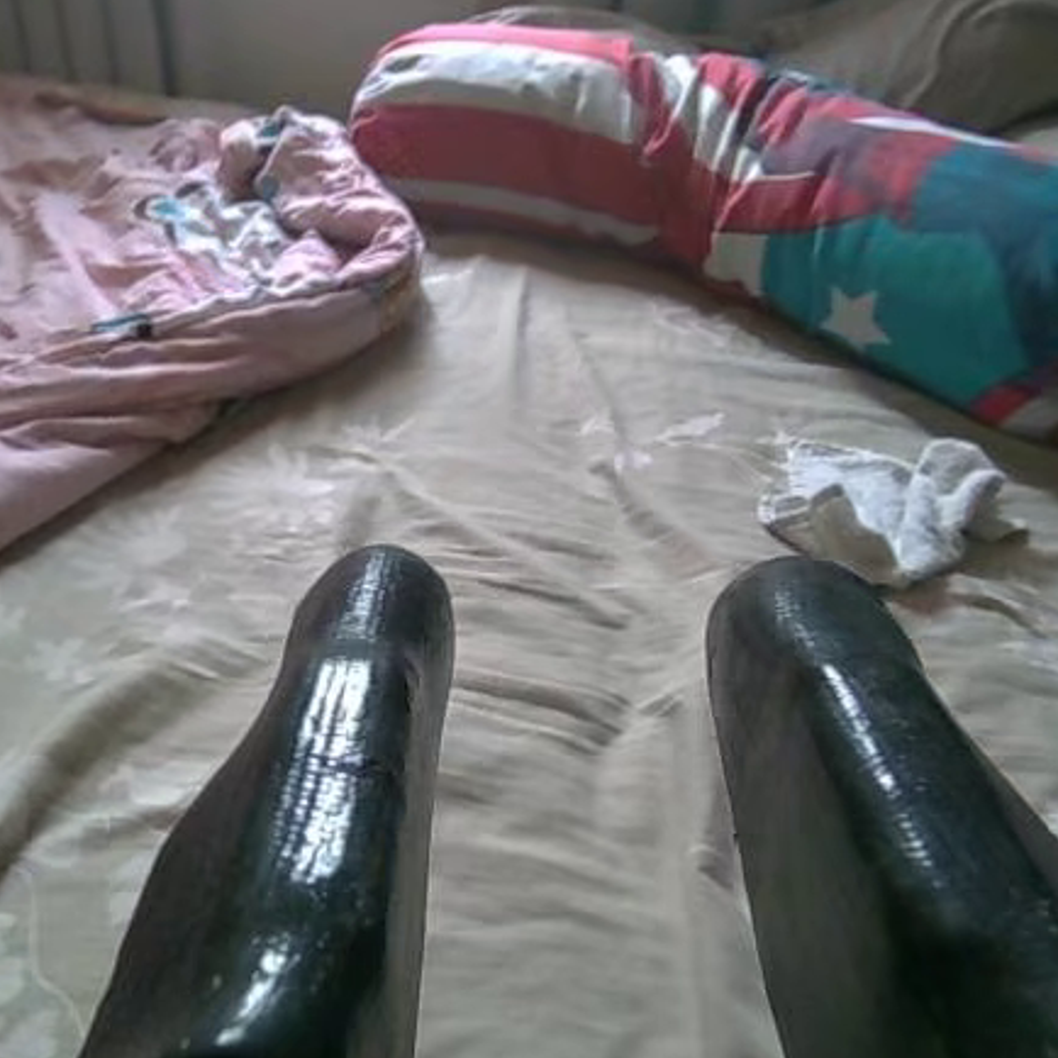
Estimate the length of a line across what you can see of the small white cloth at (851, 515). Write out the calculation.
Real size ≈ 16.7 cm
Opposite edges: (759, 517), (1000, 512)
Size in the image = √((1000 - 759)² + (517 - 512)²) = 241 px
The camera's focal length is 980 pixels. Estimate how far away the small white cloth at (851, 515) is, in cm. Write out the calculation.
Depth = focal length × real size / size in the image = 980 × 16.7 / 241 = 67.9 cm
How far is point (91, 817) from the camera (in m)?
0.41
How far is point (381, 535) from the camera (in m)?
0.59
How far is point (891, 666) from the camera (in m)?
0.08
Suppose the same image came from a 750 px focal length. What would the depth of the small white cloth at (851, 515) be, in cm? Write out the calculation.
Depth = focal length × real size / size in the image = 750 × 16.7 / 241 = 52.0 cm
